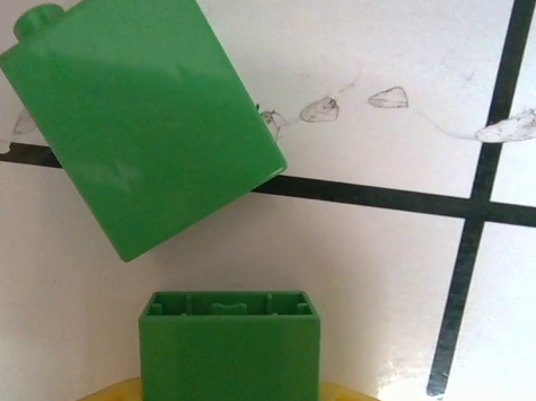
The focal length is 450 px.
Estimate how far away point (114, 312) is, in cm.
9.3
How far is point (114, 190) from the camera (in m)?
0.07
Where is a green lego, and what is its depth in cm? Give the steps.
Location: (125, 79)
Endpoints: (81, 4), (205, 216)
Apparent span = sqrt((205 - 81)^2 + (216 - 4)^2) = 246 px
True span ≈ 3.8 cm
Distance from the camera = focal length * true span / apparent span = 450 * 3.8 / 246 = 7.0 cm
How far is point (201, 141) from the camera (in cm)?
7.1
